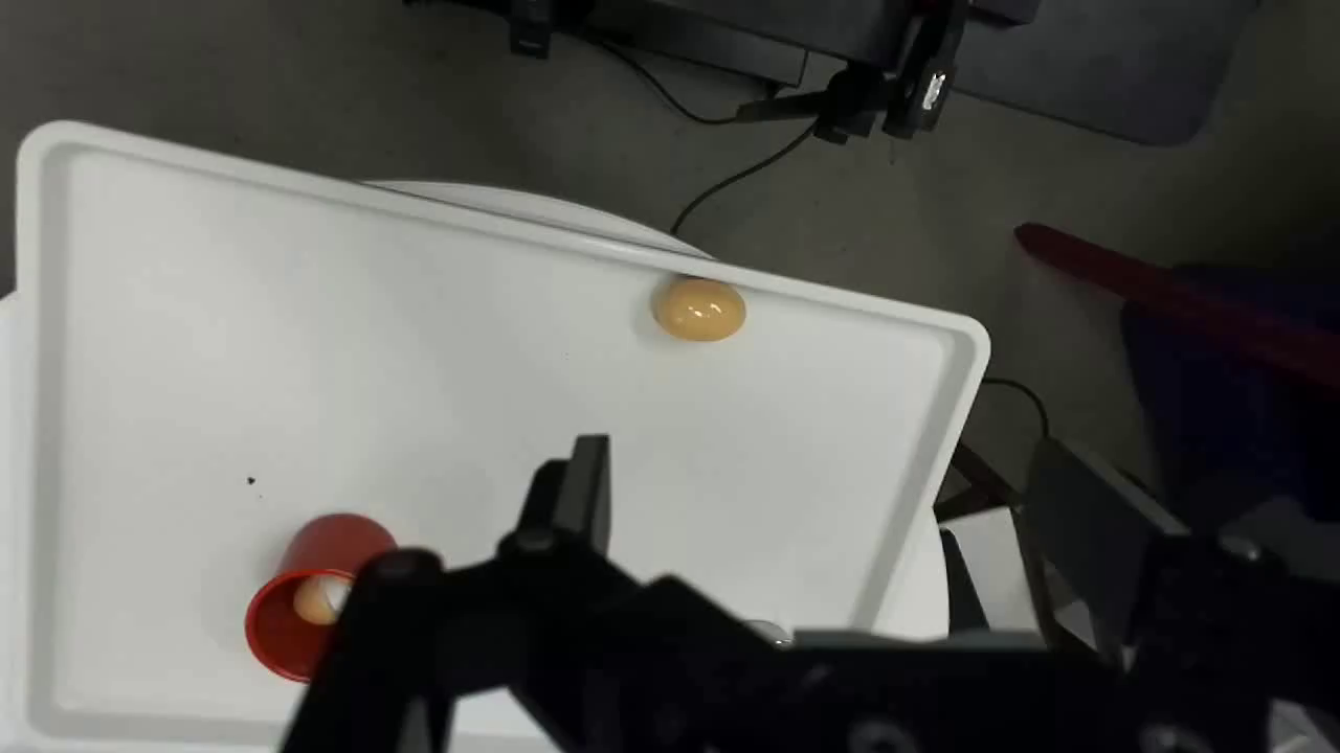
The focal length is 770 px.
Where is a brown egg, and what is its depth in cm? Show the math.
Position in the image: (699, 304)
Edges: (654, 305), (745, 314)
Size in pixels = √((745 − 654)² + (314 − 305)²) = 91 px
Actual size ≈ 6.6 cm
Distance = focal length × actual size / size in pixels = 770 × 6.6 / 91 = 55.8 cm
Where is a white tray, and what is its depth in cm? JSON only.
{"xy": [356, 343], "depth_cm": 54.7}
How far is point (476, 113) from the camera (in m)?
1.278
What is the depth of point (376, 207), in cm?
50.7
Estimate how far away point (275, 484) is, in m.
0.575
